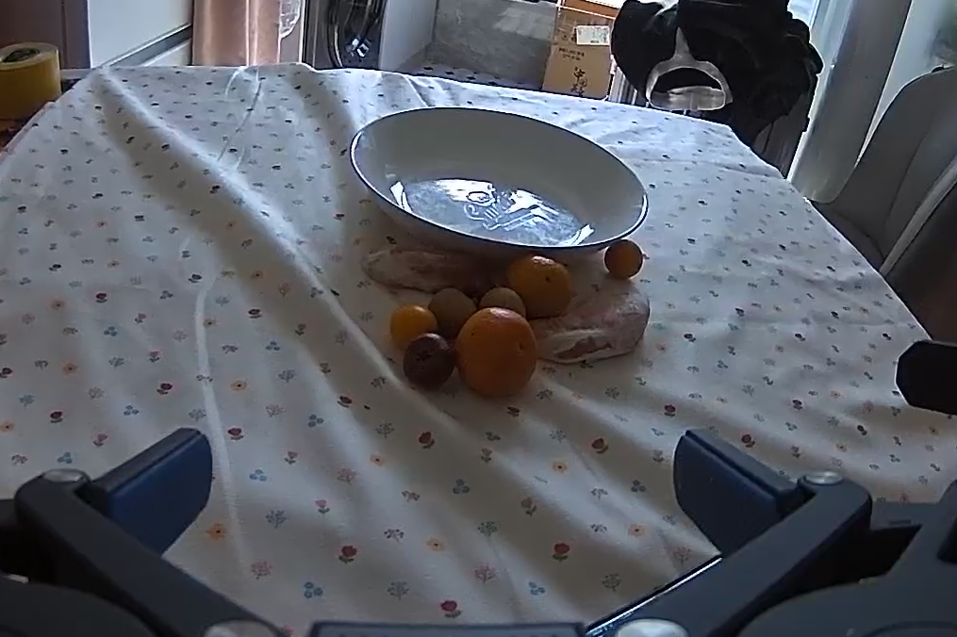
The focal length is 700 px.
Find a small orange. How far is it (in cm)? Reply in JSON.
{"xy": [493, 347], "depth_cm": 33.1}
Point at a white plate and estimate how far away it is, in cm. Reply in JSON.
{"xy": [472, 181], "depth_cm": 52.2}
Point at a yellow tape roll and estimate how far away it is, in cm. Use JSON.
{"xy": [22, 74], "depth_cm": 52.1}
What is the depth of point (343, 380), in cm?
33.9
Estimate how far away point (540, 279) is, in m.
0.38
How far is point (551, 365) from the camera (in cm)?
37.2
